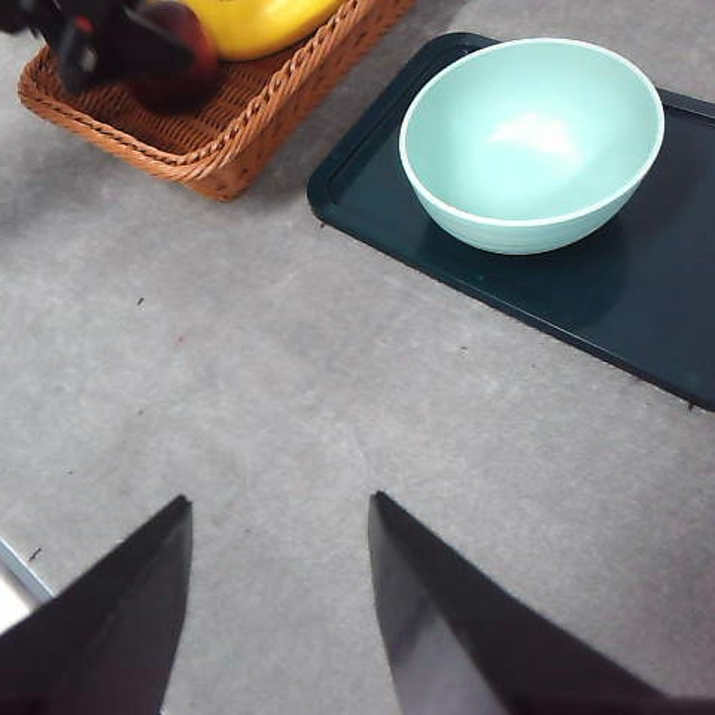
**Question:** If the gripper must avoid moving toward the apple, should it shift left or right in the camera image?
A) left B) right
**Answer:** B)

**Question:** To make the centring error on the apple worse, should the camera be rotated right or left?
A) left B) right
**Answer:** B)

